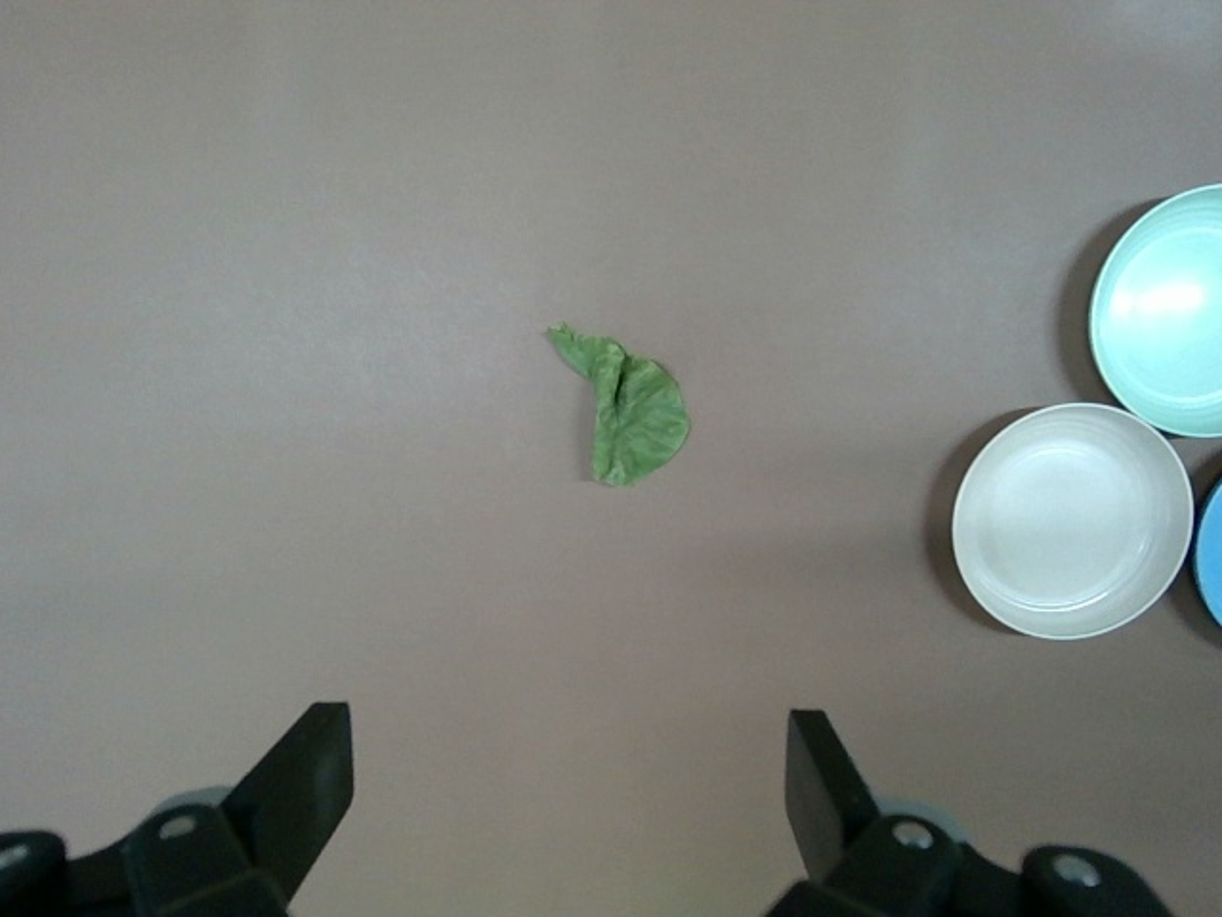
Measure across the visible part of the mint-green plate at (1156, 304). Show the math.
Real size ≈ 17.3 cm
Opposite edges: (1156, 207), (1156, 426)
Size in pixels = 426 − 207 = 219 px
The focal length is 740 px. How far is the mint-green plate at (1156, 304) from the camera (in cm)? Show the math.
Distance from the camera = focal length × real size / size in pixels = 740 × 17.3 / 219 = 58.5 cm
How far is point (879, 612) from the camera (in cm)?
63.7
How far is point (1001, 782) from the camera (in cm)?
65.4
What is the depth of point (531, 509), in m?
0.63
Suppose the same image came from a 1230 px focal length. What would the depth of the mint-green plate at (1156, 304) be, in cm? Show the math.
Distance from the camera = focal length × real size / size in pixels = 1230 × 17.3 / 219 = 97.2 cm
